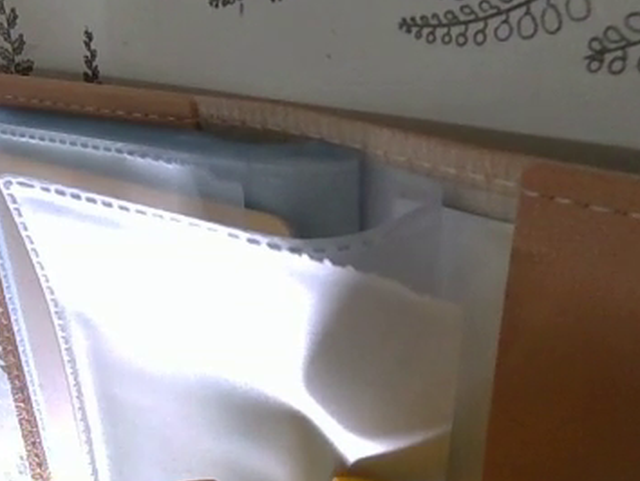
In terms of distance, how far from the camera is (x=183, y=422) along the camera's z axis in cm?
10.5

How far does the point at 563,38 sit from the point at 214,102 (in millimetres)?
42

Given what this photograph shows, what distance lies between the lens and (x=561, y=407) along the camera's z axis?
0.072 meters

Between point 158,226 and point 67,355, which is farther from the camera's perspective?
point 67,355

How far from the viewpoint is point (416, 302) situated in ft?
0.254

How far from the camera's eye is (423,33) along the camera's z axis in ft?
0.235

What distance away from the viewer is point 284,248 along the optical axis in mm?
77

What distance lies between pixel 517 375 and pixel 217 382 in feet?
0.136

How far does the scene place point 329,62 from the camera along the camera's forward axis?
0.259 feet

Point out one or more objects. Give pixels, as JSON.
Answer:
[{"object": "clear sleeve", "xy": [210, 335]}]

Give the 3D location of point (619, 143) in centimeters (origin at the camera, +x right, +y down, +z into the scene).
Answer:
(2.7, -0.9, 6.6)

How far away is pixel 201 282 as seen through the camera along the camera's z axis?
0.088 metres

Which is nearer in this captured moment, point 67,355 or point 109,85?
point 109,85

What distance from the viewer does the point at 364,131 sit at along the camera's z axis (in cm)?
7.7

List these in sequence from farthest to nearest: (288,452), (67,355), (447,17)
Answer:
1. (67,355)
2. (288,452)
3. (447,17)

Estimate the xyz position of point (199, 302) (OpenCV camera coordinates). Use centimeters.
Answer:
(-1.6, 0.8, 9.0)

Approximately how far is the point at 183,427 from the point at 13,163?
0.047 metres

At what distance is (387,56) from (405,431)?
4.3cm
